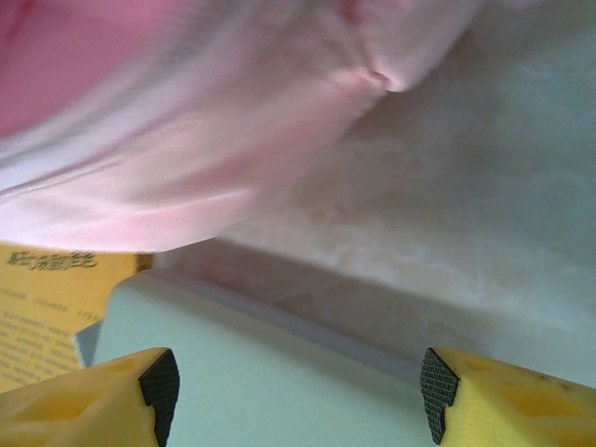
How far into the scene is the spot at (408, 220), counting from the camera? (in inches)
6.1
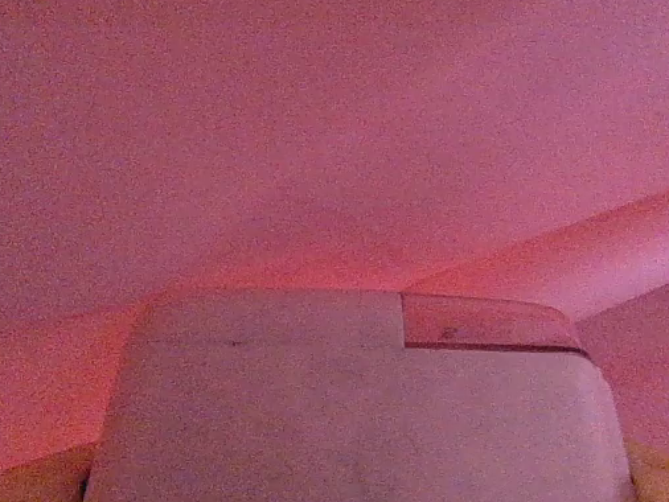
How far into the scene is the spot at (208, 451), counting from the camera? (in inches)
2.5
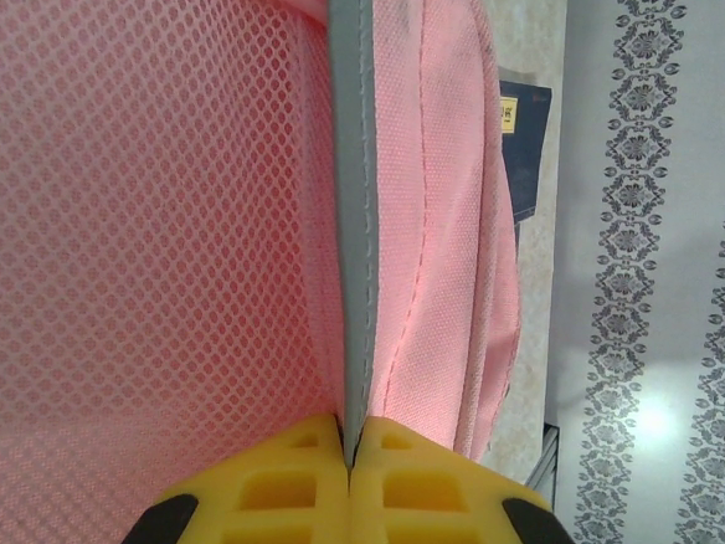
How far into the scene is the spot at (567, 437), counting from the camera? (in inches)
30.7
